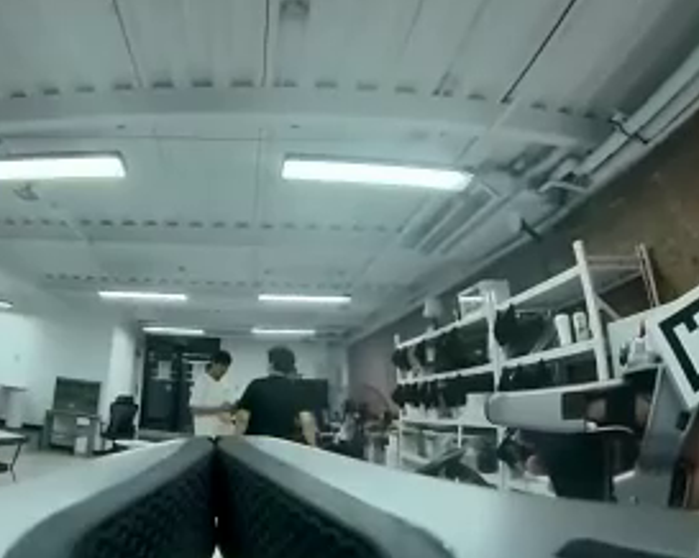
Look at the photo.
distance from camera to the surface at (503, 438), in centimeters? 287.2
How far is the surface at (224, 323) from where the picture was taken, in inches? 190.0
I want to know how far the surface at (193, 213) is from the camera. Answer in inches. 132.7
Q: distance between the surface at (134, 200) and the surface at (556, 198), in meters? 3.551
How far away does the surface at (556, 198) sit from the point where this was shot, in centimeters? 315.8
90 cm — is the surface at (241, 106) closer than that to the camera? No.
